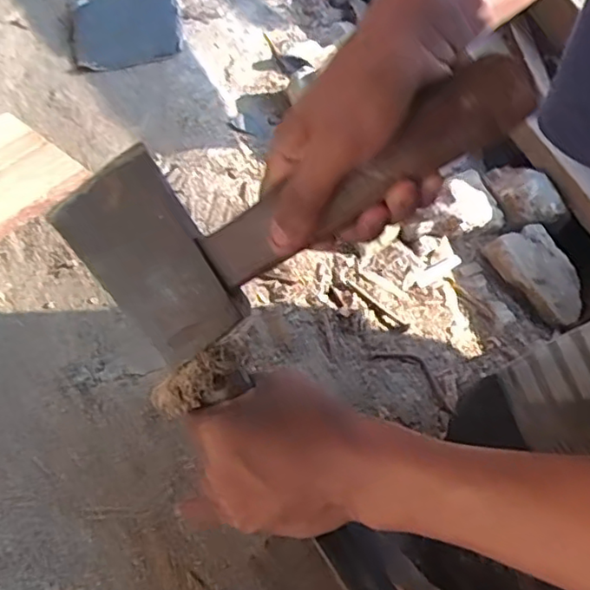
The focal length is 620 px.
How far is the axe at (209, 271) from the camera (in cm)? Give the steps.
Edges: (136, 324), (514, 56)
Physical span ~ 23.8 cm
Span in the image = sqrt((514 - 136)**2 + (324 - 56)**2) = 463 px
Depth = focal length * physical span / span in the image = 620 * 23.8 / 463 = 31.9 cm
